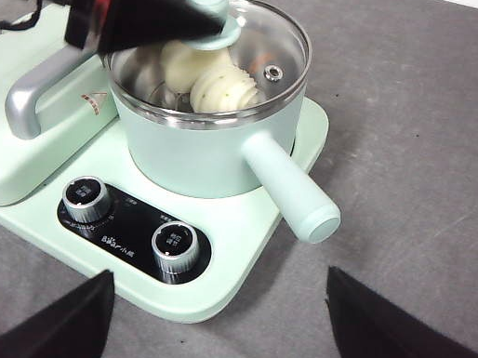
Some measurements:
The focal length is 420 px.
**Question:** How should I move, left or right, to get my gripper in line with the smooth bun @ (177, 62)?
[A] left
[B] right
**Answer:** A

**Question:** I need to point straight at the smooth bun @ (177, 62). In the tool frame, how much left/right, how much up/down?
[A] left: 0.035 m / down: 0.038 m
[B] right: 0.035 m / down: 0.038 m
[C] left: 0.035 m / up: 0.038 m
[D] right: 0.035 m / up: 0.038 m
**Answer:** C

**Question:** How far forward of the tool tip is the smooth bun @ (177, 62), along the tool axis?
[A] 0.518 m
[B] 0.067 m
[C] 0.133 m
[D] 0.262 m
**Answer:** D

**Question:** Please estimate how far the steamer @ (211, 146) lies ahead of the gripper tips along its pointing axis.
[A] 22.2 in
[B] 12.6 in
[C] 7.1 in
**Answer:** C

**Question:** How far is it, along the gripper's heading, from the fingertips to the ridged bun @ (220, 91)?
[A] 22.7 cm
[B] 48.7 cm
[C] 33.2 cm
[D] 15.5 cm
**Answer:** A

